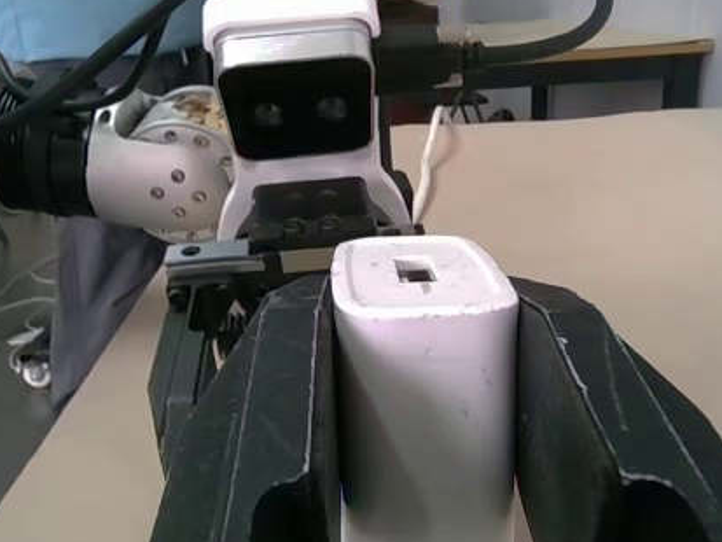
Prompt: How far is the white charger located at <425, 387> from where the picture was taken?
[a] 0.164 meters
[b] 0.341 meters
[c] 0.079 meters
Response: [c] 0.079 meters

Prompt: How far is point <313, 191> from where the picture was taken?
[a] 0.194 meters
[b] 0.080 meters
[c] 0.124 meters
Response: [a] 0.194 meters

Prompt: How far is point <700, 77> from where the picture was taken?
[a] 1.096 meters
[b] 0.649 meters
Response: [a] 1.096 meters

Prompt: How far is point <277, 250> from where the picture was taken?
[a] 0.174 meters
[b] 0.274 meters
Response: [a] 0.174 meters

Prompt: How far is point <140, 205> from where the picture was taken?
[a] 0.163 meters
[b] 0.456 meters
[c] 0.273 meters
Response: [c] 0.273 meters

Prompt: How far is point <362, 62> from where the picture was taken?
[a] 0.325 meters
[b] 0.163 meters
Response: [b] 0.163 meters

